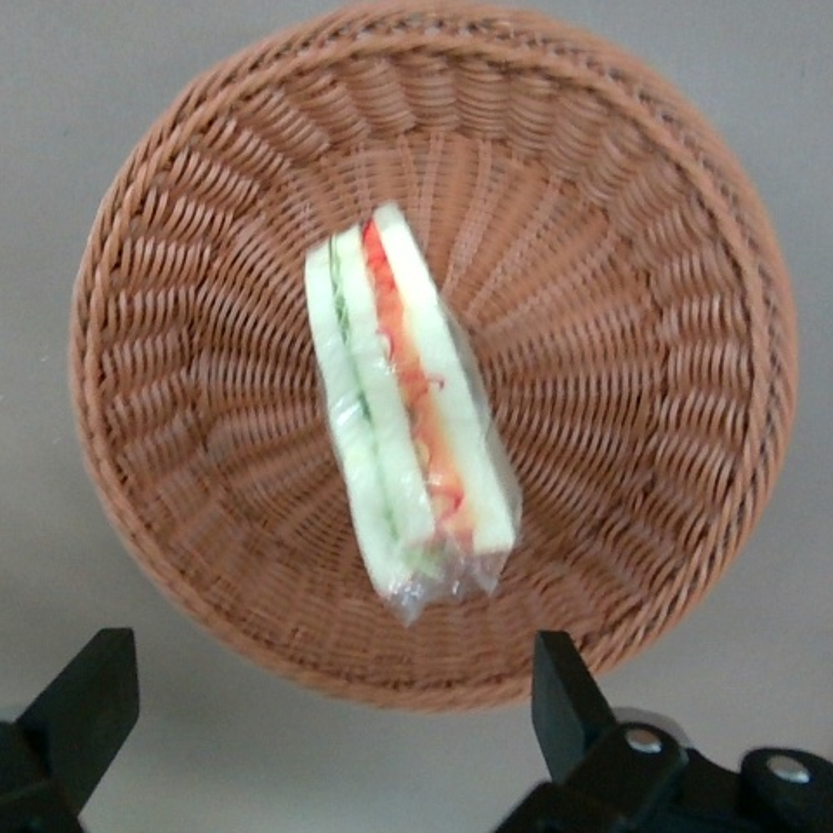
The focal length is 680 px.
Find x, y, z, in centimetres, such that the sandwich is at the fingertip point plus (x, y, z) along the camera axes x right, y up, z forward. Answer: [1.8, 5.5, 6.3]
